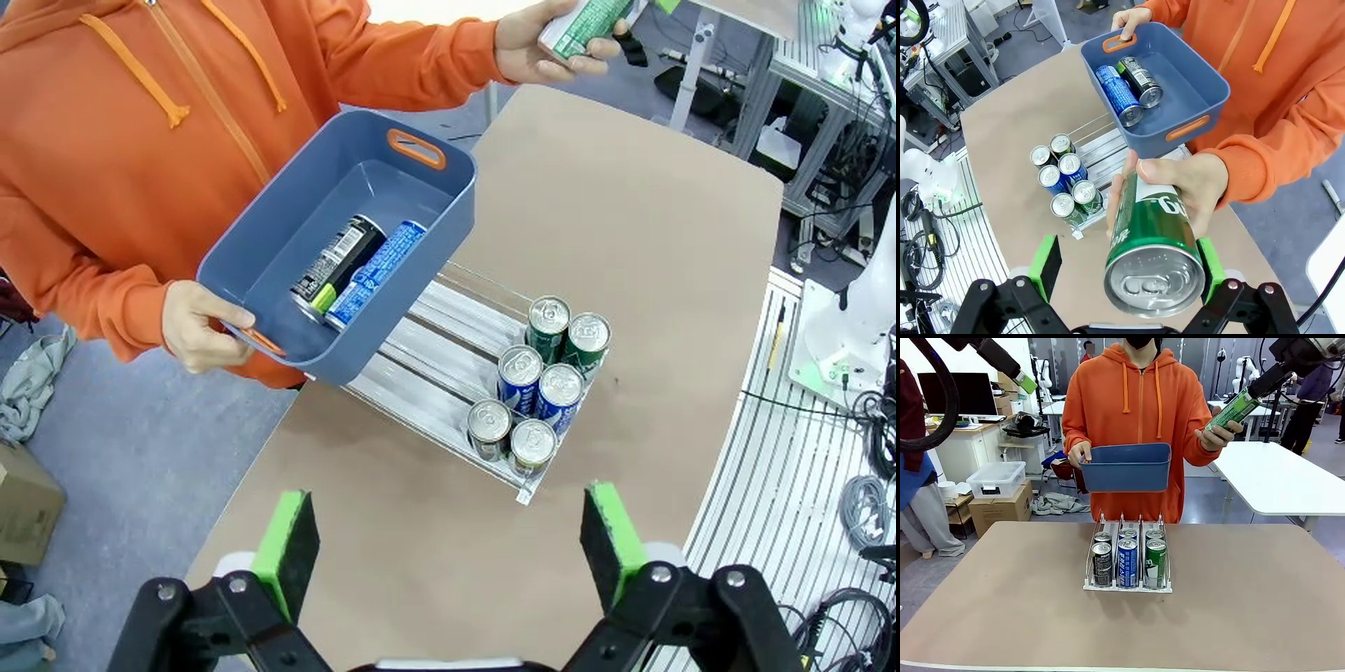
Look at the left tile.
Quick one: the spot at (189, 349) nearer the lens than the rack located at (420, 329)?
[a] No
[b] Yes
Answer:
[b] Yes
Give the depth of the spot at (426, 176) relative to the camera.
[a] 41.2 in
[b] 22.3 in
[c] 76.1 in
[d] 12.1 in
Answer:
[b] 22.3 in
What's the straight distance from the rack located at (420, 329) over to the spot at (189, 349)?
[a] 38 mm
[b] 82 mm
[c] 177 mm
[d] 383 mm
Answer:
[d] 383 mm
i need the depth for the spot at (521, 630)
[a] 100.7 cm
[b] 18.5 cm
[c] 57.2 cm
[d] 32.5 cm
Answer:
[c] 57.2 cm
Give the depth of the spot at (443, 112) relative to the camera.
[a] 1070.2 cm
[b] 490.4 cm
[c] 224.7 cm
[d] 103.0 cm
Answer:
[c] 224.7 cm
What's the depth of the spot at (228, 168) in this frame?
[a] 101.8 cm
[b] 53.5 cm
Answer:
[b] 53.5 cm
